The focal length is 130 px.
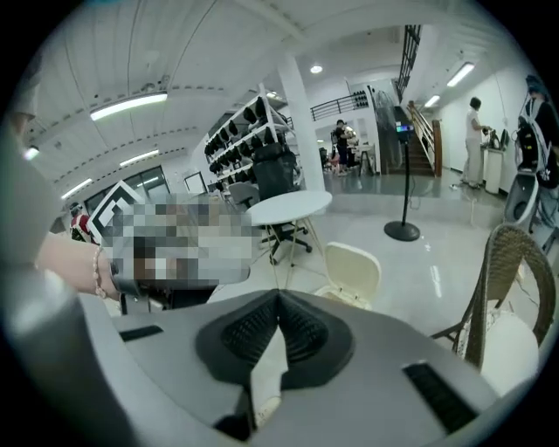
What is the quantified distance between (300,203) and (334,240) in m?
0.938

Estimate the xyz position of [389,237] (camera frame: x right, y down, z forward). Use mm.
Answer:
(1144, 136, 1167)

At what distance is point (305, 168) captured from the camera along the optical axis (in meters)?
1.867

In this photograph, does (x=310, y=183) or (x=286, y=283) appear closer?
(x=286, y=283)

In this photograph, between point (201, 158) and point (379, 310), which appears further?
point (201, 158)

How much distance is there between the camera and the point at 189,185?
7.328 ft

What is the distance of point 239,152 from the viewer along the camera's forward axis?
1.832m

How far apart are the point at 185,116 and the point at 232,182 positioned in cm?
227.2

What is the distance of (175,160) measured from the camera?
12.555ft

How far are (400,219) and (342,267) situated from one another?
167.4 cm

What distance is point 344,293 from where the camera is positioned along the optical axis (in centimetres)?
42.6

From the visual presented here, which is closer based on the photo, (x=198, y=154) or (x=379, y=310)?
(x=379, y=310)

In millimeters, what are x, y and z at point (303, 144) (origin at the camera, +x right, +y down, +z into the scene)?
(308, -1144, 1710)

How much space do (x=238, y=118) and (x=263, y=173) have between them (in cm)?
118.1

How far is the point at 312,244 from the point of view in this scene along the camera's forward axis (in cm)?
142.3

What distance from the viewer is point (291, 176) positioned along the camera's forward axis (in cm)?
136.0

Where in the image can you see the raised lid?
[352,271]

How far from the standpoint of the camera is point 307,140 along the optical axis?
5.487ft
